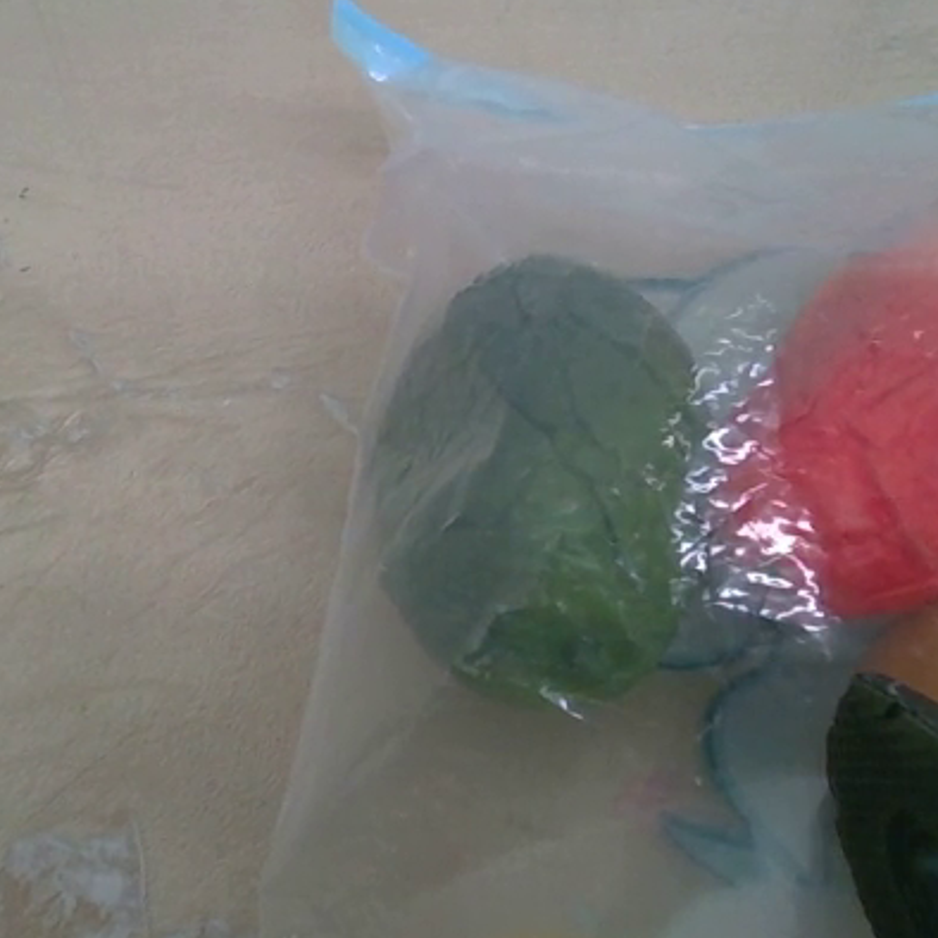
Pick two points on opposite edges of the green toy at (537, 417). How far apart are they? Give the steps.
Real span ≈ 7.3 cm
Edge pixels: (512, 693), (552, 259)
Span in pixels = √((552 - 512)² + (693 - 259)²) = 436 px
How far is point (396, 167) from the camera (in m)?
0.259
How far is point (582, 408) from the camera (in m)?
0.136
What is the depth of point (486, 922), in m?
0.142
